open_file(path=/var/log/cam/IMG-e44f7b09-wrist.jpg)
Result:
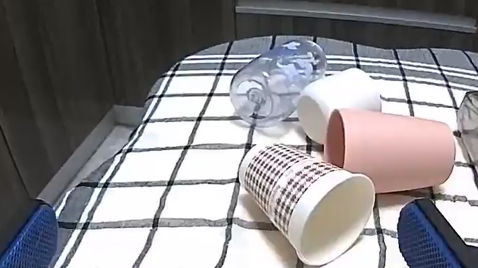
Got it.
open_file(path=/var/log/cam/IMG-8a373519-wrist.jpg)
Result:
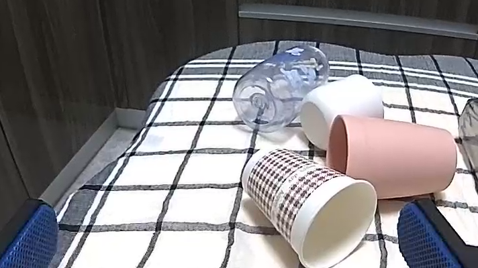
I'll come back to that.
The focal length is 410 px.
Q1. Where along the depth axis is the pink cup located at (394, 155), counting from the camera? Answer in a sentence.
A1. The camera's distance to the pink cup located at (394, 155) comes out to 29.8 cm.

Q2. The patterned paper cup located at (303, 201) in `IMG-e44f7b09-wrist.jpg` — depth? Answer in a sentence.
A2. The scene depth at the patterned paper cup located at (303, 201) in `IMG-e44f7b09-wrist.jpg` is 25.5 cm.

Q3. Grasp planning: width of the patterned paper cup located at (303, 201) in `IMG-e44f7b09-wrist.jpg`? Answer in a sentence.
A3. The estimated width of the patterned paper cup located at (303, 201) in `IMG-e44f7b09-wrist.jpg` is 6.0 cm.

